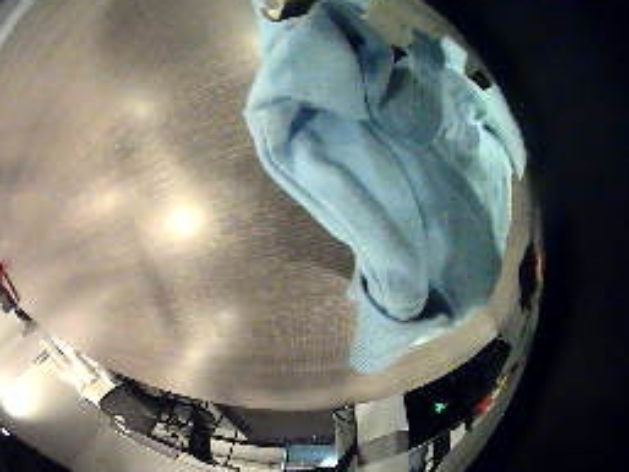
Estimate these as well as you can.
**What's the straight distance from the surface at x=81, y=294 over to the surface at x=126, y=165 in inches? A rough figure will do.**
around 7 inches

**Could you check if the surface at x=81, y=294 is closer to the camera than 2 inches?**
no

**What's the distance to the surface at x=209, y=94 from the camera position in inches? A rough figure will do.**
around 3 inches

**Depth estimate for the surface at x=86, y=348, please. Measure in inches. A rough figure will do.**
around 4 inches

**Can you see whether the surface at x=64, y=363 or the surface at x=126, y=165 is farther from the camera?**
the surface at x=64, y=363

